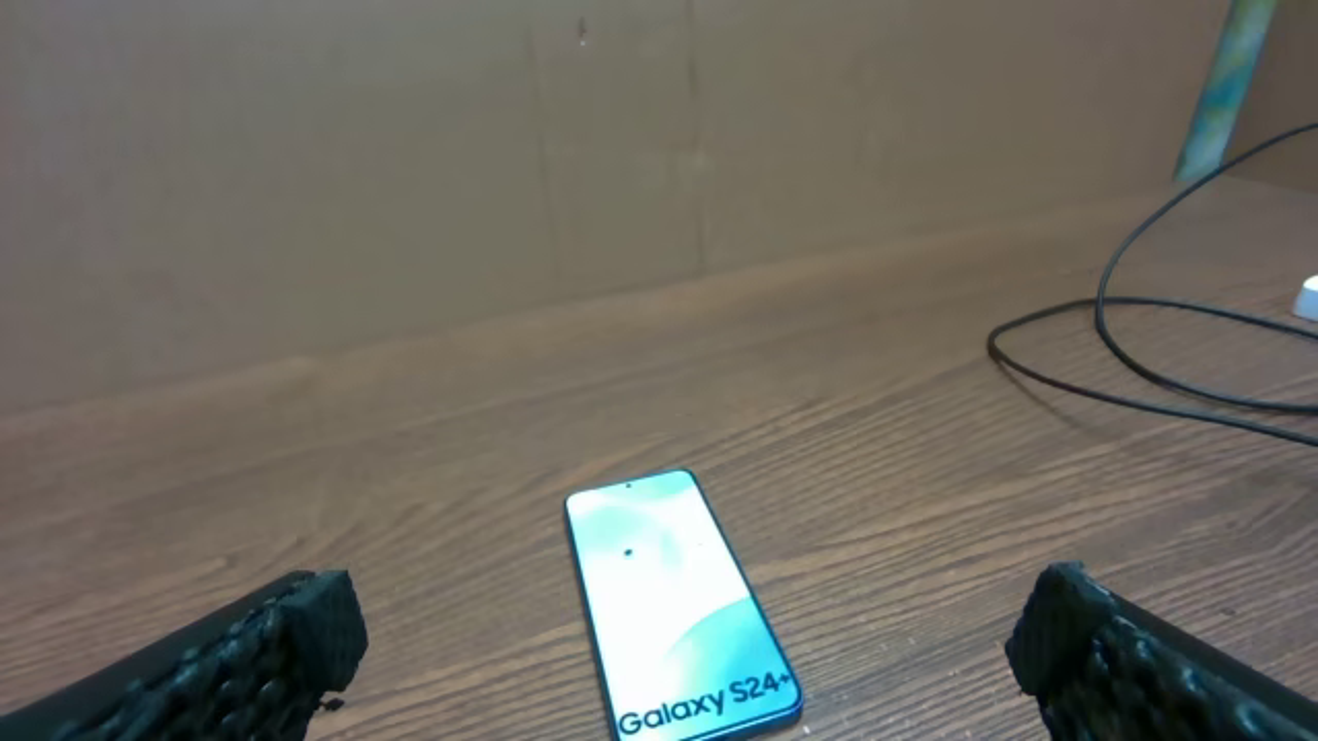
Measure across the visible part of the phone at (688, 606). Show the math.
Actual span ≈ 7.4 cm
Edges: (591, 628), (752, 593)
Span in the image = √((752 − 591)² + (628 − 593)²) = 165 px
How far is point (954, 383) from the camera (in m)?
0.466
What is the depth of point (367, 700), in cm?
27.9
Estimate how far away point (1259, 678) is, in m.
0.064
